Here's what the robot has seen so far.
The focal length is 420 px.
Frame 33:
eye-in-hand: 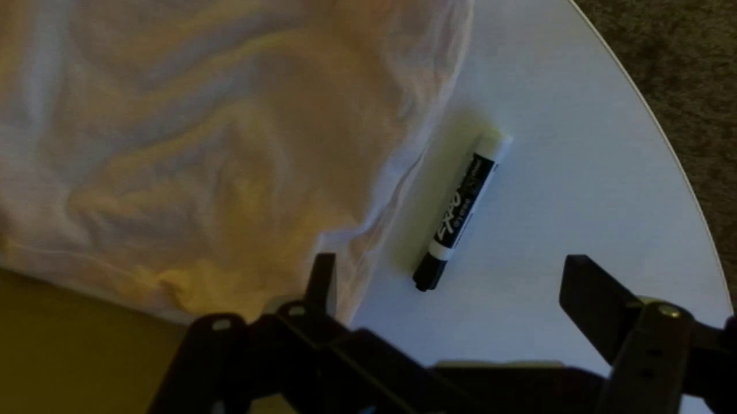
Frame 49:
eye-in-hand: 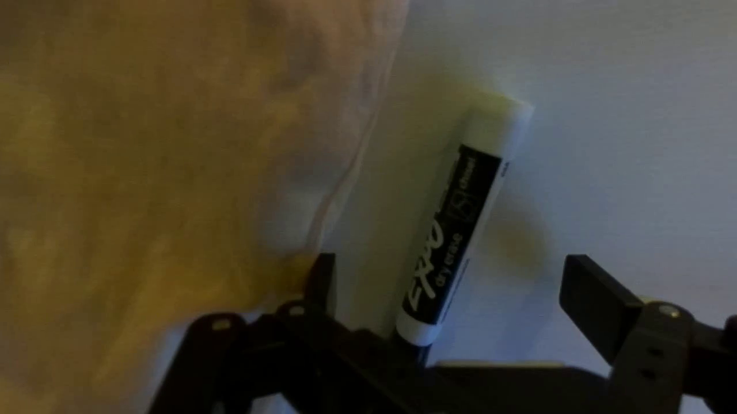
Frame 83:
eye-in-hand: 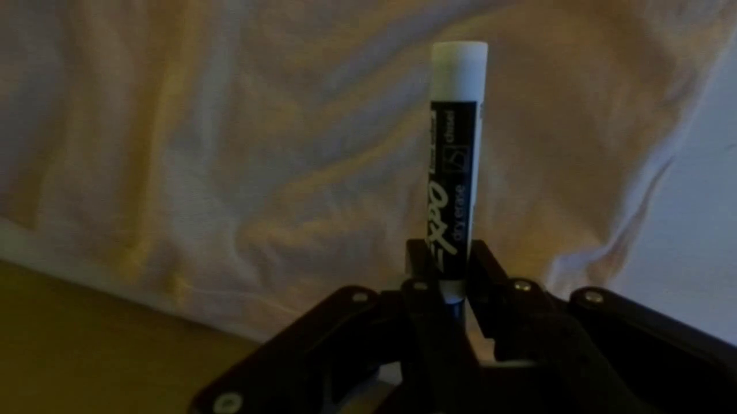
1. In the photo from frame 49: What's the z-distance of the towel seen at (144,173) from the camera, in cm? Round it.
About 13 centimetres.
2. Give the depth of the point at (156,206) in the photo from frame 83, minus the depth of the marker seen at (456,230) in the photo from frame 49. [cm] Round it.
10 centimetres.
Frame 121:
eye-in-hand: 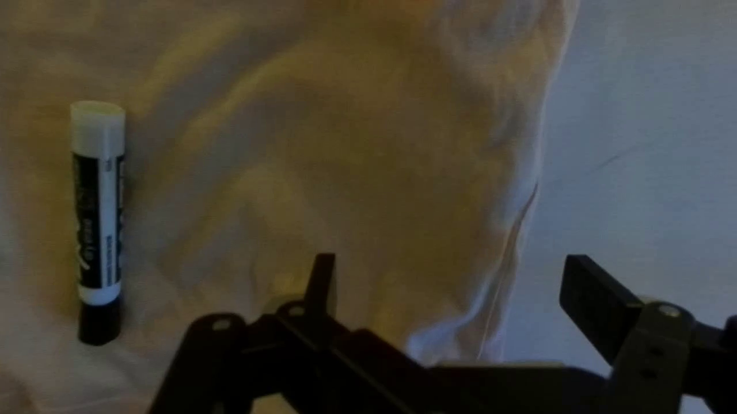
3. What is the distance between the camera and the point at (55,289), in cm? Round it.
About 22 centimetres.
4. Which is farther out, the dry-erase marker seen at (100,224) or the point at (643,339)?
The dry-erase marker seen at (100,224).
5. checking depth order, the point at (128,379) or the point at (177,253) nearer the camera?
The point at (177,253).
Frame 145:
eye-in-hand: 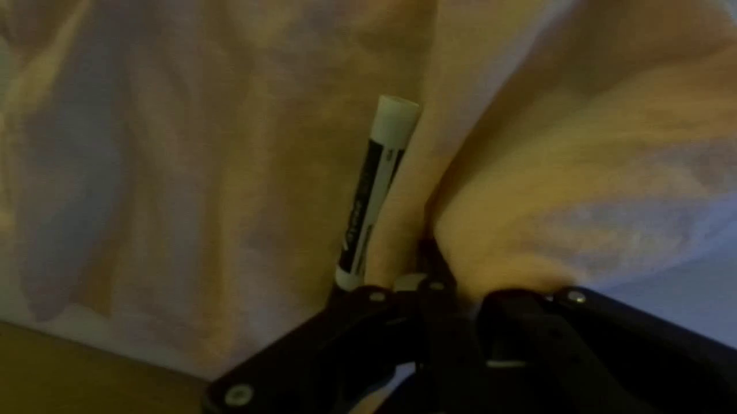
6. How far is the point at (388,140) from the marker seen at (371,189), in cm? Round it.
About 2 centimetres.
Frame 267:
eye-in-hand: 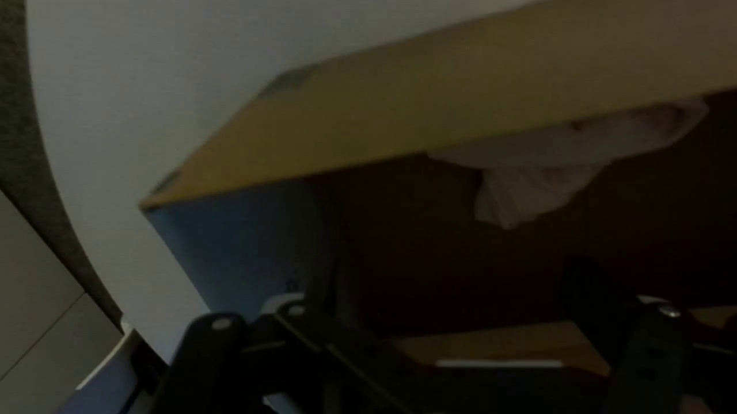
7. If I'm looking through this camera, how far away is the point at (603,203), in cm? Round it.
About 45 centimetres.
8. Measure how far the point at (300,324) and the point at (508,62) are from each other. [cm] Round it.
About 22 centimetres.
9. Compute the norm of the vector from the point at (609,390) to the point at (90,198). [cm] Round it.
About 69 centimetres.
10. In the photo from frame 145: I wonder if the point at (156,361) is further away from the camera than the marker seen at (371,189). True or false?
True.
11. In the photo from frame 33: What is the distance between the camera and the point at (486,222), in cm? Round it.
About 30 centimetres.
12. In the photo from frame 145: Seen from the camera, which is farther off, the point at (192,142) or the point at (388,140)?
The point at (192,142).
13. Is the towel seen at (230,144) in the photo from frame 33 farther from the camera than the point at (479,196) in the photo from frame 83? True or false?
True.
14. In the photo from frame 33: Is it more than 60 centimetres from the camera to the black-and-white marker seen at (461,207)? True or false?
False.
